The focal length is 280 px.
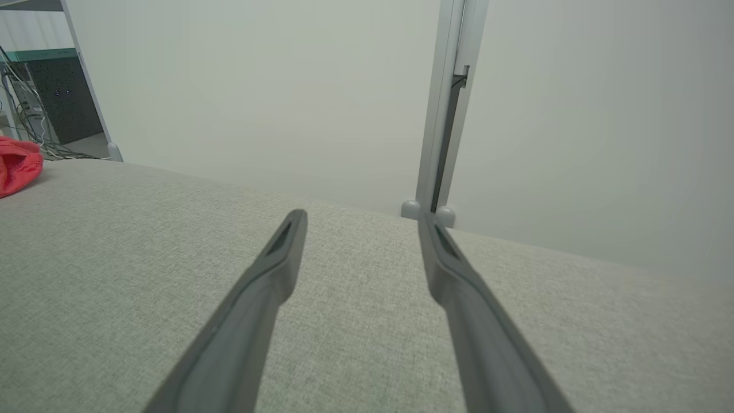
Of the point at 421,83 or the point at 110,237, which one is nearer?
the point at 110,237

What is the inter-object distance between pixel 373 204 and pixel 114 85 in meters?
0.814

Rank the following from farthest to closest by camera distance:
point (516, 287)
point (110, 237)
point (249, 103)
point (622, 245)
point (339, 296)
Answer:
point (249, 103) → point (622, 245) → point (110, 237) → point (516, 287) → point (339, 296)

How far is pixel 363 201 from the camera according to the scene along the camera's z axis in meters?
0.623

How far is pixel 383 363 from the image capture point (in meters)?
0.147

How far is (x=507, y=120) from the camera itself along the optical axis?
1.509 ft

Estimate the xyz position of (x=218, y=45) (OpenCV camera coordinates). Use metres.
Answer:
(-0.313, -0.337, 0.589)

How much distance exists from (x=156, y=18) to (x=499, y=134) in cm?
77.9

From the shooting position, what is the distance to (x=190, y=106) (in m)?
0.691

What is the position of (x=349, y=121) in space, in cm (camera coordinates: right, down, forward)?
(-3.2, -16.1, 55.8)

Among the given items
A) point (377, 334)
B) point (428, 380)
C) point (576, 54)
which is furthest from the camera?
point (576, 54)

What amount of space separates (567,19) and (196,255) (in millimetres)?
536

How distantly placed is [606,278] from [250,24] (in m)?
0.677

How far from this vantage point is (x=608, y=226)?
0.469 metres

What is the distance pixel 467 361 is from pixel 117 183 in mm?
456

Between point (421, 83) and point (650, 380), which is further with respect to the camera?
point (421, 83)

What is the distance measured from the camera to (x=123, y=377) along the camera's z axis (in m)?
0.132

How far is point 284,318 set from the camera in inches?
6.67

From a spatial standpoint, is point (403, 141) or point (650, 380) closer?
point (650, 380)

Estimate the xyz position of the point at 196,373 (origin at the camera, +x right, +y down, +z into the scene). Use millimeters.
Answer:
(-33, 34, 53)

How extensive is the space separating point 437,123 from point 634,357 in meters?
0.423

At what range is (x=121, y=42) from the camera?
685mm

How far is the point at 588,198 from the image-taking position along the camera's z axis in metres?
0.463
